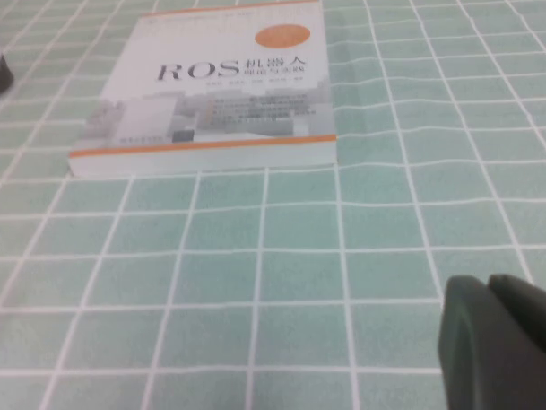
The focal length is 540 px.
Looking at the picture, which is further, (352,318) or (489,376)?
(352,318)

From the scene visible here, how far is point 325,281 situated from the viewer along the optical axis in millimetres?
296

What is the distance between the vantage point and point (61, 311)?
0.964 feet

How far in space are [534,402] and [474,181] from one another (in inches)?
11.95

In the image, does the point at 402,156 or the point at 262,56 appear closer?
the point at 402,156

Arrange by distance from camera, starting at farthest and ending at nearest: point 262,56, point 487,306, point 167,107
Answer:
point 262,56, point 167,107, point 487,306

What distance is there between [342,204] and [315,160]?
4.7 centimetres

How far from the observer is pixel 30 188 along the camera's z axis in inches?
15.18

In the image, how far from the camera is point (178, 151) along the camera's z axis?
0.38 m

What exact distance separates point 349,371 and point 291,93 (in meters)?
0.24

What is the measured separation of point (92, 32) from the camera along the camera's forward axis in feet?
1.98

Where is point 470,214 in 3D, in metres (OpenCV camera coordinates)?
(0.118, 0.006, 0.329)

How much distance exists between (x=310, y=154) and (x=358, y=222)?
0.223 feet

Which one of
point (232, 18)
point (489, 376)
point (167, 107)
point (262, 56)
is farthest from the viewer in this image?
point (232, 18)

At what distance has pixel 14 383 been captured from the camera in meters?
0.26

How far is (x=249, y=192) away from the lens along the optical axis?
14.25 inches

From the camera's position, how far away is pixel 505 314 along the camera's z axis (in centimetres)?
9.4

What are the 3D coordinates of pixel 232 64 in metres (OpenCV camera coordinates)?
(-0.035, -0.122, 0.474)

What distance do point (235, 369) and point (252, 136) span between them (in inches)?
7.00

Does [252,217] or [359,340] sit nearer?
[359,340]

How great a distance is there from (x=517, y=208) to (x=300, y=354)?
0.17 meters

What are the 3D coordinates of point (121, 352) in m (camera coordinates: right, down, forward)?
(-0.076, 0.074, 0.270)

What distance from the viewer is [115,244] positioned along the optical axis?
0.33 m
